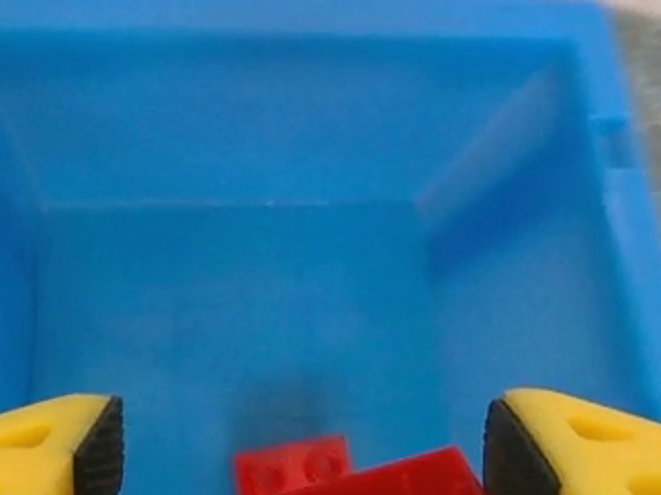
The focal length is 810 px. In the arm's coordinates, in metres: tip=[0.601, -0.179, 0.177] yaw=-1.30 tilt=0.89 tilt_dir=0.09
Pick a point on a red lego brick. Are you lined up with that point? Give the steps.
Red lego brick: at (310, 463)
Where the gripper would land if it went straight down: (196, 467)
Offset right in the picture ~ 0.031 m
Offset up in the picture ~ 0.001 m
Picture right, in the arm's axes = (cos(yaw), sin(yaw)) = (cos(-1.30), sin(-1.30)) = (0.267, -0.964)
Picture up, in the arm's axes = (-sin(yaw), cos(yaw)) = (0.964, 0.267)
Move = offset right * picture right + offset up * picture up = 0.031 * (0.267, -0.964) + 0.001 * (0.964, 0.267) = (0.009, -0.030) m
Goal = tip + move = (0.601, -0.179) + (0.009, -0.030) = (0.610, -0.209) m
Length of the move = sqrt(0.009**2 + (-0.030)**2) = 0.031 m
Lined up (within 0.02 m)? 0.031 >= 0.02, so no
